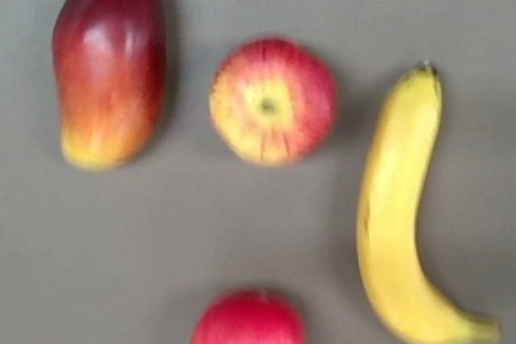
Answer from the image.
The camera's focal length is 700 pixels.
Question: On the horizontal interval spanning the centers of the elongated dark red fruit at 109,42 and the apple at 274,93, which end, right or left, is the elongated dark red fruit at 109,42 at?
Answer: left

Question: Seen from the camera, does reaching the apple from its left put the hand between the elongated dark red fruit at 109,42 and the apple?
Answer: yes

Question: After turning this image 90 degrees to the left, is the banana in the top or bottom half?
Answer: top

